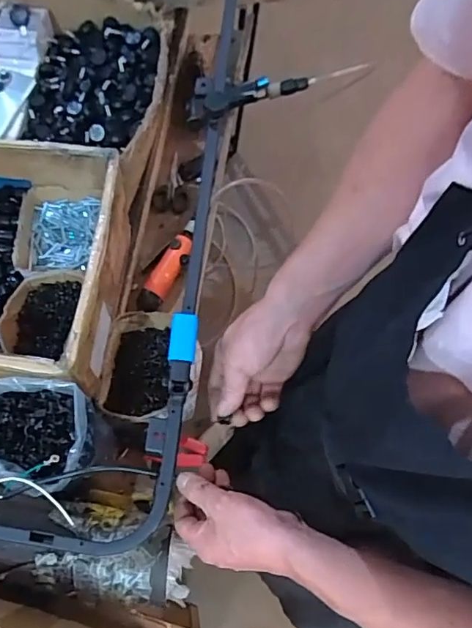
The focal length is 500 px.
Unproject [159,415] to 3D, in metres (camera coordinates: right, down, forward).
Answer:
(-0.115, 0.150, 0.700)

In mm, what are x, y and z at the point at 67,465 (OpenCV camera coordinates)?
(-204, 185, 557)

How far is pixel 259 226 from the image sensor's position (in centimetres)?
171.8

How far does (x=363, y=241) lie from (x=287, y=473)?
0.286 metres

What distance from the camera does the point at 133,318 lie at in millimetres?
782

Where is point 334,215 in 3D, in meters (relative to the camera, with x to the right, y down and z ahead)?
(0.080, -0.082, 0.509)

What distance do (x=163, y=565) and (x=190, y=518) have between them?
6.2 cm

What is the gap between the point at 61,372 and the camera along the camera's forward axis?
59.0 centimetres

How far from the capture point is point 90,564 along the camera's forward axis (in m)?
0.494

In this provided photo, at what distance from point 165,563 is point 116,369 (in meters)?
0.342

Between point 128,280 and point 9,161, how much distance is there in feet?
0.878

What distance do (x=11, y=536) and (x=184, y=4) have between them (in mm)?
965

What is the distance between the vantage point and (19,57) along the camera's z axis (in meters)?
0.921

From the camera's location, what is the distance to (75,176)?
0.784 meters

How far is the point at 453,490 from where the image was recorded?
0.305 m

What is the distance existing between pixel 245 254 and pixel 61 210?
33.72 inches

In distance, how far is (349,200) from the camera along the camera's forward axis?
505mm

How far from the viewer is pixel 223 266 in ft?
5.265
